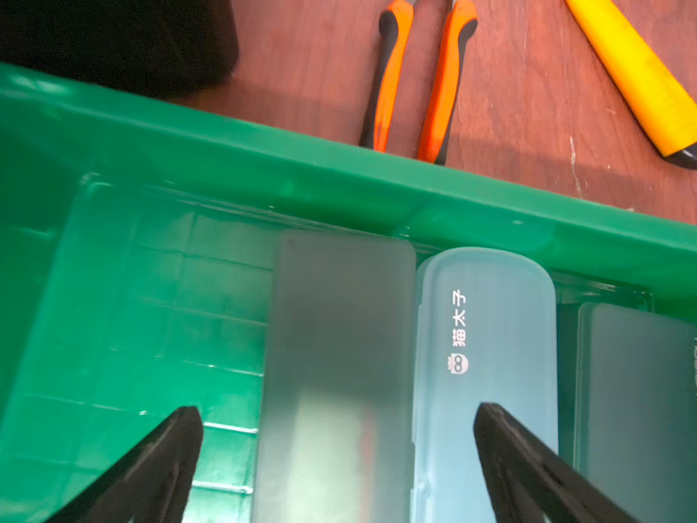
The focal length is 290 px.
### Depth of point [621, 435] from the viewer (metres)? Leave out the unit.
0.150

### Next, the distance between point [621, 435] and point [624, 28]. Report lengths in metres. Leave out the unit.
0.253

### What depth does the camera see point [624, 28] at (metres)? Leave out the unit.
0.213

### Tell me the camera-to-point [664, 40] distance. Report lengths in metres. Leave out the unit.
0.236

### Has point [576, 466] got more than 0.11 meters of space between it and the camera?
Yes

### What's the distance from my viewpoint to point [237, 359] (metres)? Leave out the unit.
0.149

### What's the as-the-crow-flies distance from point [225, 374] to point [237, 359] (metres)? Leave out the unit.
0.009

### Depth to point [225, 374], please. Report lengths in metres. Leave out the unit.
0.148

